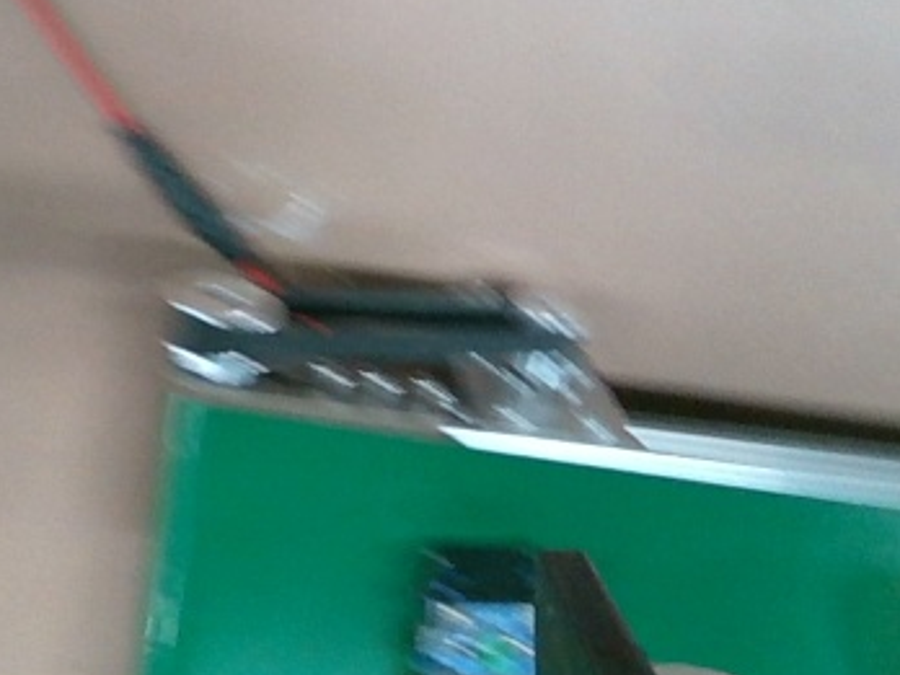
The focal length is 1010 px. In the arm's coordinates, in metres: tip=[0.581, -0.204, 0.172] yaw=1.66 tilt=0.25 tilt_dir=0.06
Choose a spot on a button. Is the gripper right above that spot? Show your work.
Button: pixel (479, 665)
Going straight down, the gripper lands at: (279, 210)
Gap right in the picture ≈ 0.060 m
Gap up in the picture ≈ -0.120 m
Picture right, in the arm's axes = (cos(yaw), sin(yaw)) = (cos(1.66), sin(1.66)) = (-0.089, 0.996)
Picture up, in the arm's axes = (-sin(yaw), cos(yaw)) = (-0.996, -0.089)
Move = gap right · picture right + gap up · picture up = 0.060 · (-0.089, 0.996) + (-0.120) · (-0.996, -0.089) = (0.114, 0.070) m
Goal = tip + move = (0.581, -0.204) + (0.114, 0.070) = (0.695, -0.134) m
Distance to move = √(0.114² + 0.070²) = 0.134 m
Lined up (within 0.02 m)? 0.134 ≥ 0.02, so no
